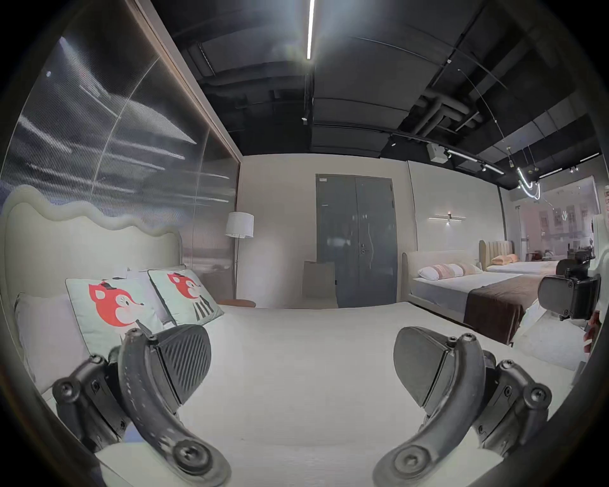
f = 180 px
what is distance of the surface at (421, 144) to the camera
3.15 m
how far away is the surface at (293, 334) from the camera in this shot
0.86 m
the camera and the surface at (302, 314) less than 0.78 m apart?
no
